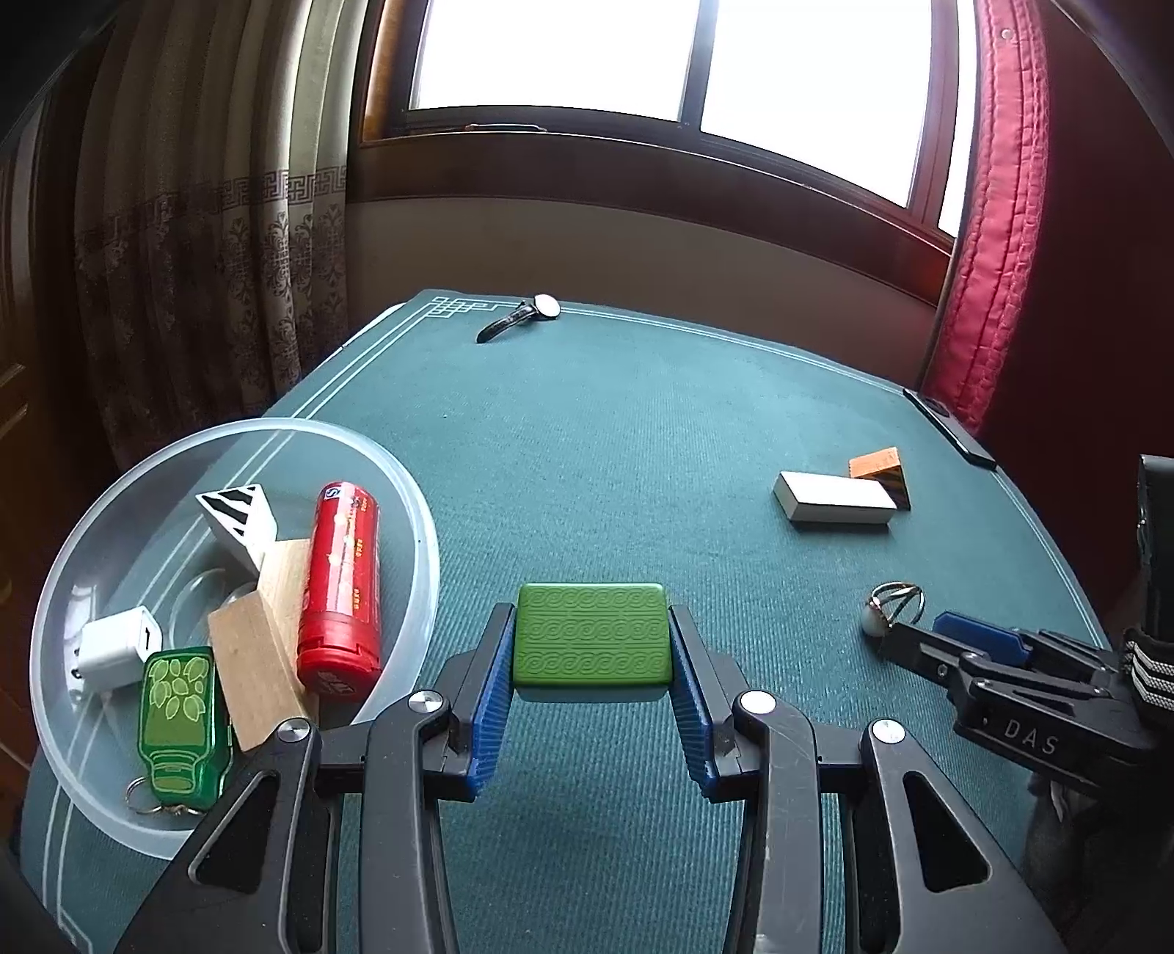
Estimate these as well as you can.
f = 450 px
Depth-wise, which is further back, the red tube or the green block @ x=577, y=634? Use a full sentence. Of the pair the red tube and the green block @ x=577, y=634, the one farther out is the red tube.
